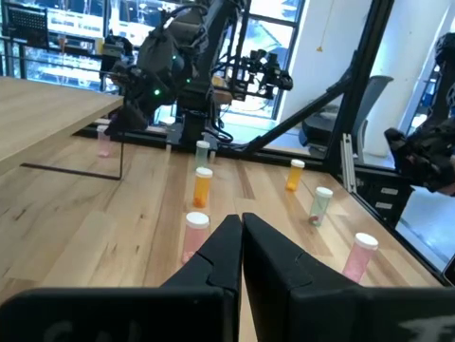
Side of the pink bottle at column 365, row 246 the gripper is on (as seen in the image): left
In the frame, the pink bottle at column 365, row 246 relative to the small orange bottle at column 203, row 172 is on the right.
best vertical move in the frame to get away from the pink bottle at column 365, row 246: up
